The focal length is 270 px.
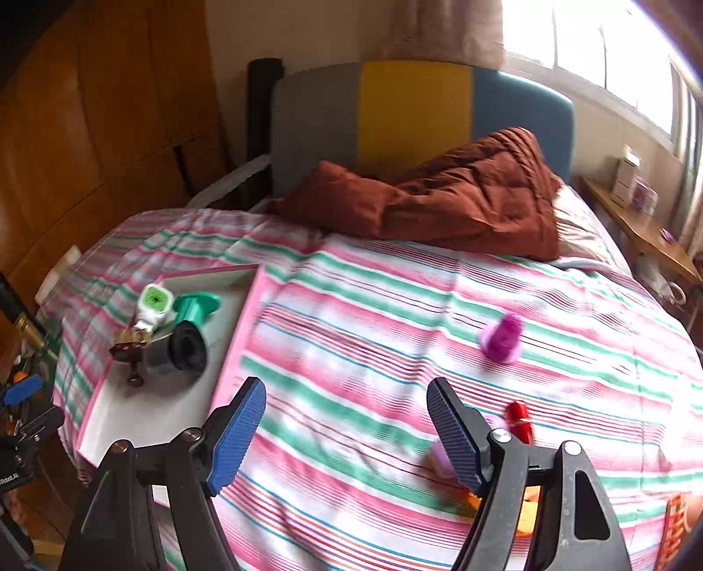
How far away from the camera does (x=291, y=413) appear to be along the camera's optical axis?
227 millimetres

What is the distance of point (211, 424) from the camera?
3.13 inches

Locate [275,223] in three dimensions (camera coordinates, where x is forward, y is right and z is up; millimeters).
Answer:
(470, -130, 153)

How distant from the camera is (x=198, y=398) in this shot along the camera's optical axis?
0.239 meters

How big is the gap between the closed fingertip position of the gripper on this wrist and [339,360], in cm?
14.2

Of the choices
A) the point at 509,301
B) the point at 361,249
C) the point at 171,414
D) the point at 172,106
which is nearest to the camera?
the point at 171,414

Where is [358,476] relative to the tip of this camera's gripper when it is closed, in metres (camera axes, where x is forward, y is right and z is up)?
(0.060, 0.009, -0.102)

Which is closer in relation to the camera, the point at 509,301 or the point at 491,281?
the point at 509,301

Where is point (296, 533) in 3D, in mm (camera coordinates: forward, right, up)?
(153, -38, -176)

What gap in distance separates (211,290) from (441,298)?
1.033 ft

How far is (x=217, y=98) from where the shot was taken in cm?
103.1

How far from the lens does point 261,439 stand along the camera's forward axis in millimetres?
208

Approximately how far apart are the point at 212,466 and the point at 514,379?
28.2cm

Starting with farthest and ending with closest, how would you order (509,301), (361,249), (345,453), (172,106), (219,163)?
1. (219,163)
2. (172,106)
3. (361,249)
4. (509,301)
5. (345,453)

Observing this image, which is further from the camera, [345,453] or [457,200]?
[457,200]

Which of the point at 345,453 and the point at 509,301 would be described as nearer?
the point at 345,453

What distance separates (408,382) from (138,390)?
1.023 feet

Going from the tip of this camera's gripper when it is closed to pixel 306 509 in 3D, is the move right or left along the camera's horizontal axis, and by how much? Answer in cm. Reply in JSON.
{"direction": "left", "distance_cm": 3.2}

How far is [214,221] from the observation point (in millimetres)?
523

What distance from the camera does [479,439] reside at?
0.233 feet

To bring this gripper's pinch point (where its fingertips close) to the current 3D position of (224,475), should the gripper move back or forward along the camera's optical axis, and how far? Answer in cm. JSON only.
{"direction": "back", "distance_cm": 6.2}

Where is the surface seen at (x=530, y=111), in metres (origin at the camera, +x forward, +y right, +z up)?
(0.524, 0.577, 0.611)

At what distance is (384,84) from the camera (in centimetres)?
65.7

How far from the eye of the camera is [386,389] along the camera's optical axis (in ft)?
0.806

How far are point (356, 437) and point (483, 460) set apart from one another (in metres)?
0.168

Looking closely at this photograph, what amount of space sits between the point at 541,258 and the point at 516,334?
0.231 m

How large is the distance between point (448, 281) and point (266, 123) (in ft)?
3.493
